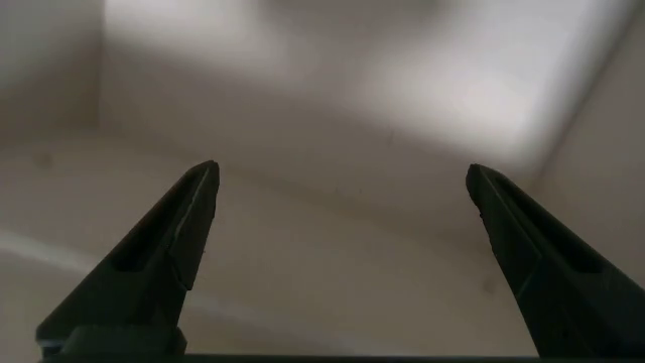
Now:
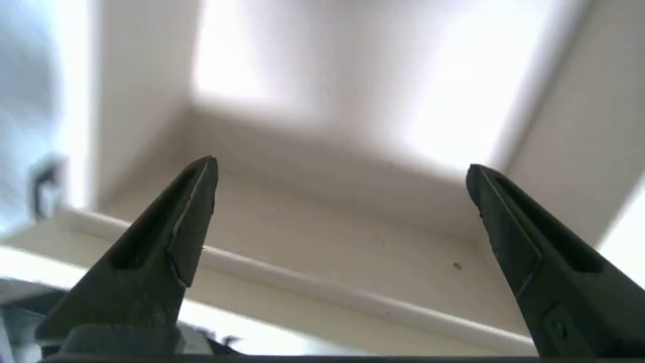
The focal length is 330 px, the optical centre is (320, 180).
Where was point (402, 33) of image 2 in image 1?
[366, 72]
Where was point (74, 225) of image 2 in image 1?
out of view
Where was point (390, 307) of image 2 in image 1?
out of view
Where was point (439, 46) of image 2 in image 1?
[415, 91]
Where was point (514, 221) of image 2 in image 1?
on the gripper
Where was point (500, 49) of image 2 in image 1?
[493, 98]
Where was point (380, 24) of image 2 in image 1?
[337, 59]
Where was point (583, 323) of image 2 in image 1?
on the gripper
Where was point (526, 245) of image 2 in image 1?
on the gripper
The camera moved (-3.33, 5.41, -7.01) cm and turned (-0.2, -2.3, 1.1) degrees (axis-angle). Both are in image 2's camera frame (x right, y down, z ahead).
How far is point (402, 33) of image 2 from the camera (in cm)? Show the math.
Same point in image 1: (366, 72)
Lens distortion: small
Without the rotation = (366, 72) rotated by (0.2, 2.3, -1.1) degrees = (378, 69)
Parallax in y = 69 - 33 = 36 px
Pixels from centre = 69 - 180 = -111 px
Depth = (focal length · move down - pixels from centre · move ahead) / parallax = (330 · 5.41 - (-111) · (-7.01)) / 36 = (1785.3 - 778.11) / 36 = 1007.19 / 36 = 28.0 cm
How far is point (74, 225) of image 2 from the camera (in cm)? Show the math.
Same point in image 1: out of view, so can't triangulate
Estimated depth ≈ 22.5 cm
